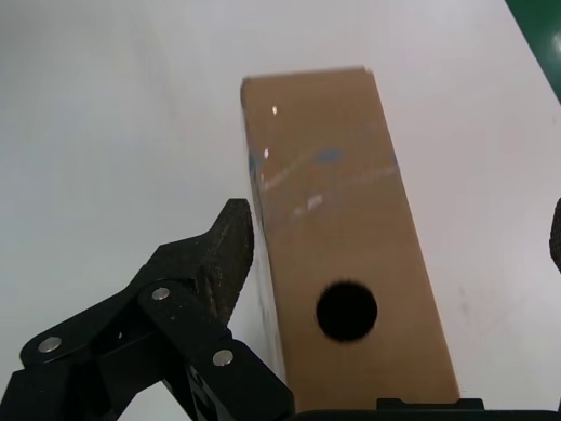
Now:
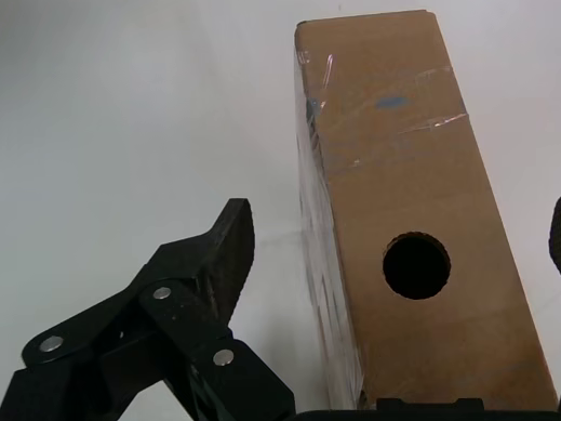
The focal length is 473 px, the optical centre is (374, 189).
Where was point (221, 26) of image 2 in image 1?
[179, 51]
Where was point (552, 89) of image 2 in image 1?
[498, 118]
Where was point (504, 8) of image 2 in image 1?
[454, 40]
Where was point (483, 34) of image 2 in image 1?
[434, 64]
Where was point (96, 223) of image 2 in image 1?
[47, 247]
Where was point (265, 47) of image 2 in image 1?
[223, 72]
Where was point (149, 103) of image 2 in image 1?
[105, 126]
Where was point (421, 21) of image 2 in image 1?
[358, 79]
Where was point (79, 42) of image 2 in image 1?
[33, 64]
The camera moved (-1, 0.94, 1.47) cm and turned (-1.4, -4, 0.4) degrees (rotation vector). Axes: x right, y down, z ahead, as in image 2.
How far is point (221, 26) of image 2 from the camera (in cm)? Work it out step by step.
In image 1: (179, 51)
Lens distortion: small
Without the rotation = (179, 51) rotated by (1.4, 4, -0.4) degrees = (214, 43)
Parallax in y = 43 - 26 = 17 px
Pixels from centre = 43 - 189 = -146 px
Depth = (focal length * move down - pixels from centre * move ahead) / parallax = (473 * 0.94 - (-146) * 1.47) / 17 = (444.62 - (-214.62)) / 17 = 659.24 / 17 = 38.8 cm
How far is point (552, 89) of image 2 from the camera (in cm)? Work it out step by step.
In image 1: (498, 118)
Lens distortion: small
Without the rotation = (498, 118) rotated by (1.4, 4, -0.4) degrees = (534, 103)
Parallax in x = 534 - 552 = -18 px
Pixels from centre = 534 - 374 = 160 px
Depth = (focal length * move right - pixels from centre * move ahead) / parallax = (473 * (-1) - 160 * 1.47) / (-18) = (-473 - 235.2) / (-18) = -708.2 / (-18) = 39.3 cm
